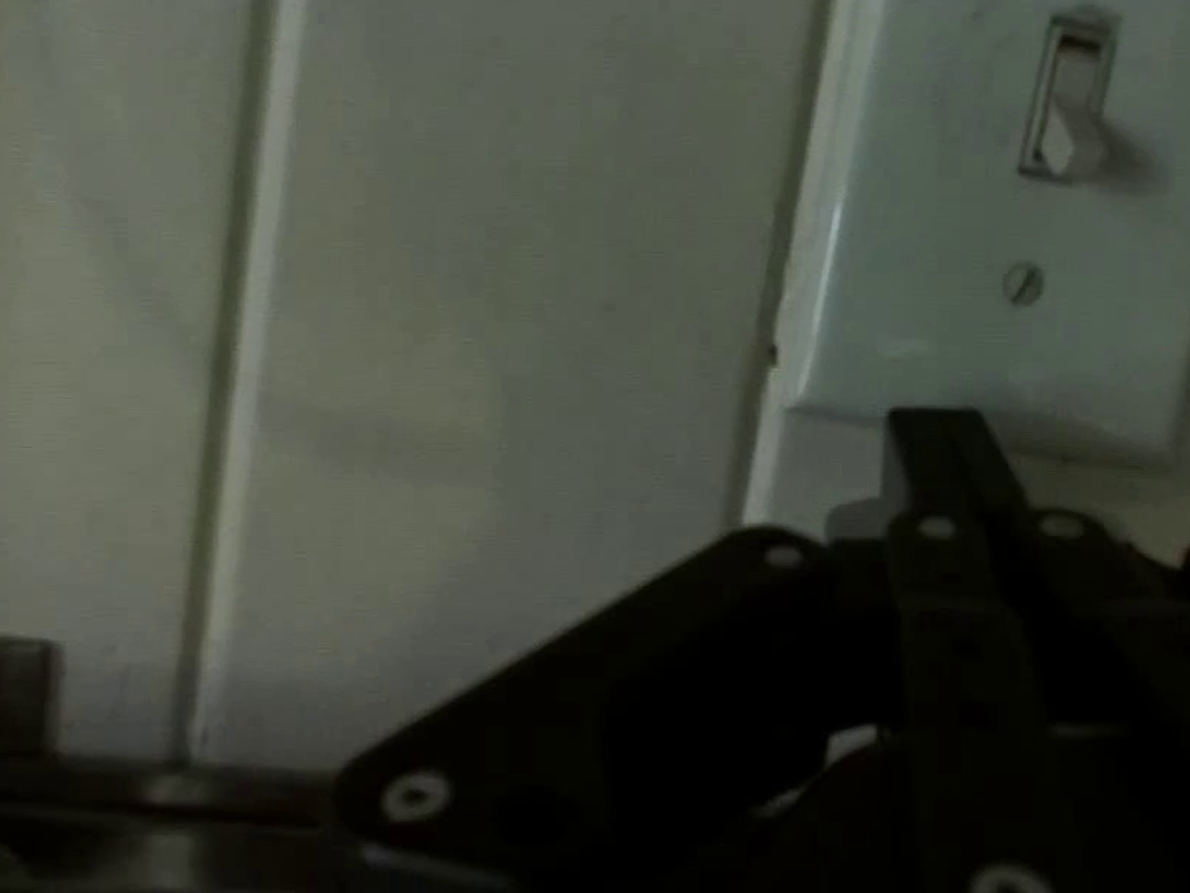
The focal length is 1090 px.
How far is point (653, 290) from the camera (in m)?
0.175
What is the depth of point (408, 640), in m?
0.177
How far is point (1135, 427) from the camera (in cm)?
18.7
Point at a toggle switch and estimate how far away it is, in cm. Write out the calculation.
Pixel: (1062, 154)
Endpoints: (1059, 179), (1094, 22)
Size in pixels = √((1094 − 1059)² + (179 − 22)²) = 161 px
Real size ≈ 2.5 cm
Distance = focal length × real size / size in pixels = 1090 × 2.5 / 161 = 16.9 cm
